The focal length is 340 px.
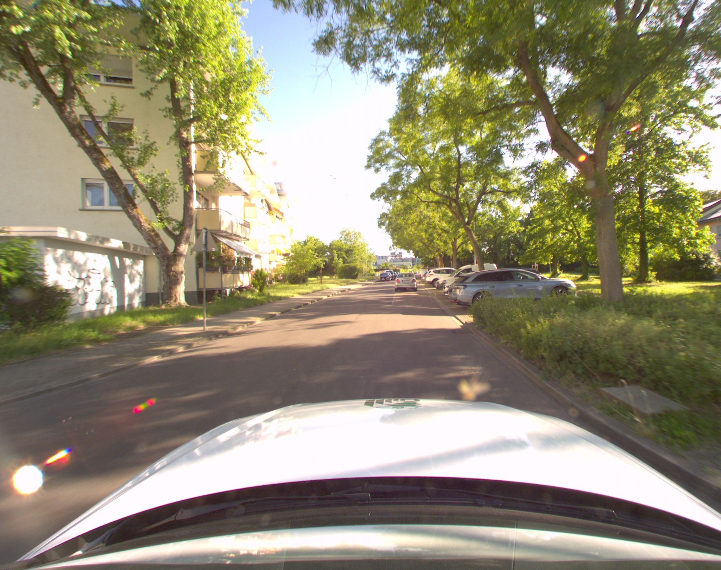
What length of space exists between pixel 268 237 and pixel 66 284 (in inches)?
1599

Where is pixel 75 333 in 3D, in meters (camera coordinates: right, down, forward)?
(-6.43, 1.08, 8.37)

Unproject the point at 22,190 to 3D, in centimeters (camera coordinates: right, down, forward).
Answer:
(-1417, -398, 1544)

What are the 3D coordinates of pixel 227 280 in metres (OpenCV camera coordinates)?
(-6.53, -0.23, 17.63)

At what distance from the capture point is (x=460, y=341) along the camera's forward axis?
7.69 metres

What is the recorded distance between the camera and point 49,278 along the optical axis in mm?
8527

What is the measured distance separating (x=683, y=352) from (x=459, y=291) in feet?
31.7

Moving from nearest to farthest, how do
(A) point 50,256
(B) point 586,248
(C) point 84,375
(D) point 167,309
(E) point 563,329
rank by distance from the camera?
(E) point 563,329, (C) point 84,375, (A) point 50,256, (D) point 167,309, (B) point 586,248

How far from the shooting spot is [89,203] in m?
16.2

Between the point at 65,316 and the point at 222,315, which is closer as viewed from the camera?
the point at 65,316

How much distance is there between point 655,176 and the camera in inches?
747

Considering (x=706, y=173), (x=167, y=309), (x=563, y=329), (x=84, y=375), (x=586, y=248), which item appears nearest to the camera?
(x=563, y=329)

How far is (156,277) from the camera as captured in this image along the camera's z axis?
53.5ft

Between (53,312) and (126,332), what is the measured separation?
1.84 meters

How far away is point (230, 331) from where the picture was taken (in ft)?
34.6

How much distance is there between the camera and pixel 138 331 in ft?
35.8

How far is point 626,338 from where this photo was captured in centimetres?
480

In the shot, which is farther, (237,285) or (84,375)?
(237,285)

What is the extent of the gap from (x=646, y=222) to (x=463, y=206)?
11234 millimetres

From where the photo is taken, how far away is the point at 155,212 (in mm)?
14175

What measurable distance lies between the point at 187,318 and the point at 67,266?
3.59 metres

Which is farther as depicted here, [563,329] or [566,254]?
[566,254]

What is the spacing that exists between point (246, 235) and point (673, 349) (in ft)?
66.9
